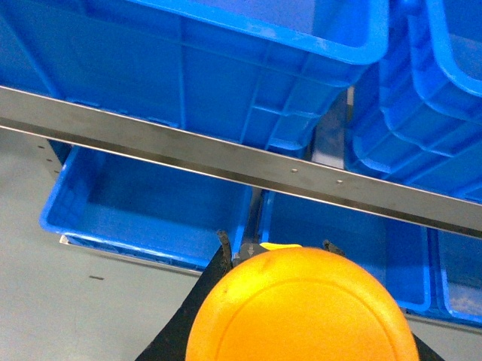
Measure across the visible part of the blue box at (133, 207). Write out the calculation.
Physical span ≈ 42.1 cm
Opposite edges: (52, 189), (243, 232)
Span in pixels = sqrt((243 - 52)^2 + (232 - 189)^2) = 196 px
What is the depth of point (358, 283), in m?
0.063
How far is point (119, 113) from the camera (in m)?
0.306
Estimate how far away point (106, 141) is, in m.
0.364
